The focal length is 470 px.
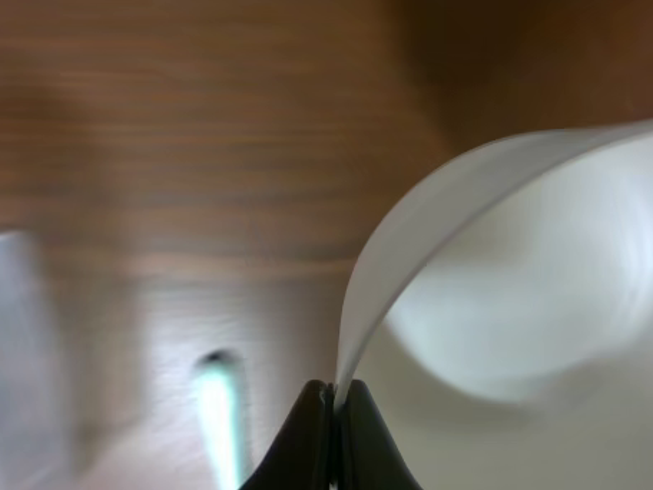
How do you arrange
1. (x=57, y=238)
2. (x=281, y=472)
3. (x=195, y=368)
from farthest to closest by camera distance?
(x=195, y=368) → (x=57, y=238) → (x=281, y=472)

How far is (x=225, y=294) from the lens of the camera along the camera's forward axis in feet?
0.895

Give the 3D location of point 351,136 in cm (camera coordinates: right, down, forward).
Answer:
(1.4, -6.0, 25.7)

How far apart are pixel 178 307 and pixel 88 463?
121 mm

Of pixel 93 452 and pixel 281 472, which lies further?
pixel 93 452

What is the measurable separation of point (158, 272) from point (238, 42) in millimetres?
134

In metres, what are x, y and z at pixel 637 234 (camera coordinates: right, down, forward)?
(0.086, -0.003, 0.127)

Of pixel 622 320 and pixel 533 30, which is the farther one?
pixel 533 30

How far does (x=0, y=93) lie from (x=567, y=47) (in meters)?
0.303

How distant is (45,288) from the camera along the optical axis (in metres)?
0.264

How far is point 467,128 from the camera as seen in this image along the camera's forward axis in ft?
0.857

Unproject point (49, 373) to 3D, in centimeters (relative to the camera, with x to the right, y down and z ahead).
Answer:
(-16.5, 7.6, 27.6)

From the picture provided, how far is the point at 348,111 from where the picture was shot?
0.834 feet

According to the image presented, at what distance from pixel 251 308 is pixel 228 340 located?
0.024m

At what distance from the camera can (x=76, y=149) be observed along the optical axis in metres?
0.248

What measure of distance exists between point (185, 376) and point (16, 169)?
0.148 m

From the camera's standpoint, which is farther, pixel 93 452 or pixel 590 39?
pixel 93 452

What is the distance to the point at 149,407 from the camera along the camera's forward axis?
0.286m

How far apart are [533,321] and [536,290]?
0.010 meters

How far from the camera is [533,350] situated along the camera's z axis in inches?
5.48

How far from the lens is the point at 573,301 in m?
0.134

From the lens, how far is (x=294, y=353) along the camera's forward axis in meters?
0.285

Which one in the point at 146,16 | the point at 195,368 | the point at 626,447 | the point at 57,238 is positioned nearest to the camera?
the point at 626,447
